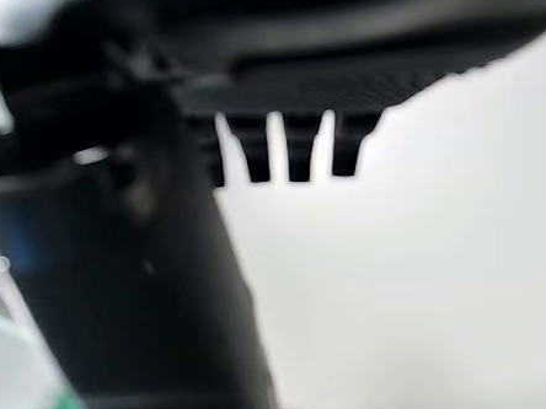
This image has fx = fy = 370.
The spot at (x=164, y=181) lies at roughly 7.7 centimeters from the camera.
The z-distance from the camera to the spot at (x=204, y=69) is 6.7 centimeters.
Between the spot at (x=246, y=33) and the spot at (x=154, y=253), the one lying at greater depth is the spot at (x=154, y=253).
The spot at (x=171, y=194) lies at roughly 7.9 centimeters from the camera.
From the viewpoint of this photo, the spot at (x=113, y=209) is 7.4 centimeters away.
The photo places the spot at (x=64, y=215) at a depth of 7.1 centimeters.
